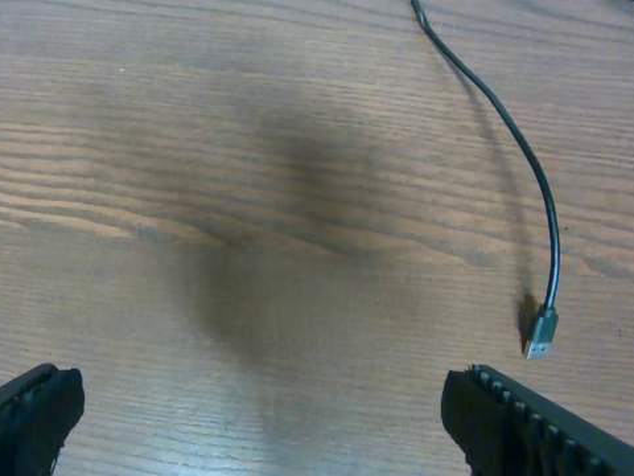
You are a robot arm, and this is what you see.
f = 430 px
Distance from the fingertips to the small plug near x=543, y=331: 23.6 centimetres.
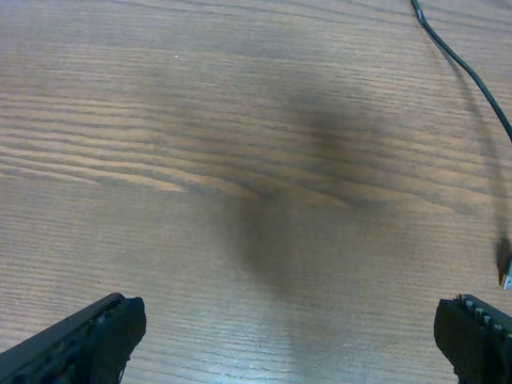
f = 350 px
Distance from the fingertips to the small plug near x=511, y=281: 23.9 centimetres.
